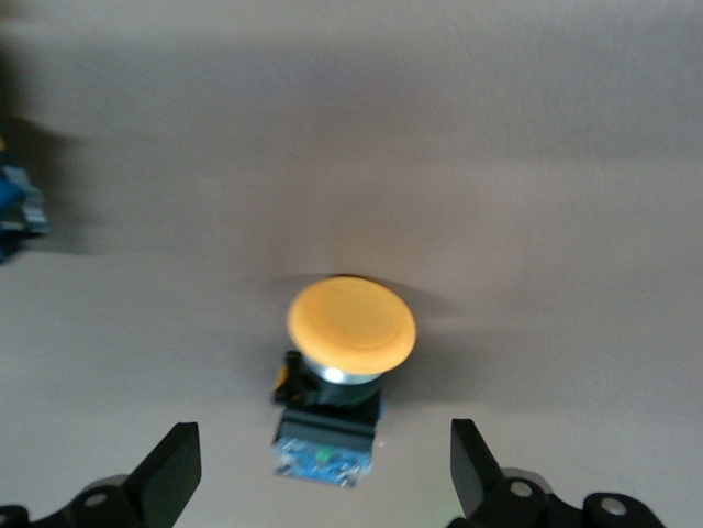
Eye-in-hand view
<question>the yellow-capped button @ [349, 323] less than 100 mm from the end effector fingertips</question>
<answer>yep</answer>
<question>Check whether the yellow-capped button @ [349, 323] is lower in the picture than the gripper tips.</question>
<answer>nope</answer>
